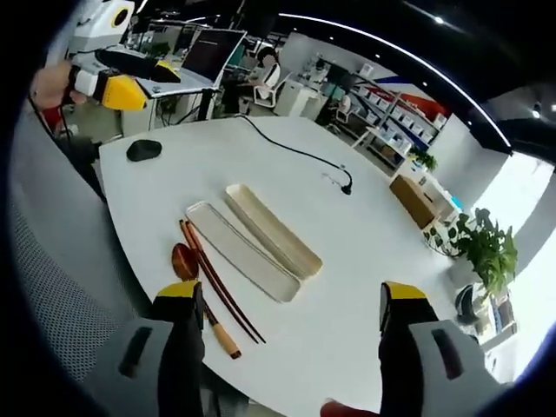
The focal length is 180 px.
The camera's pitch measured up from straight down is 49 deg.
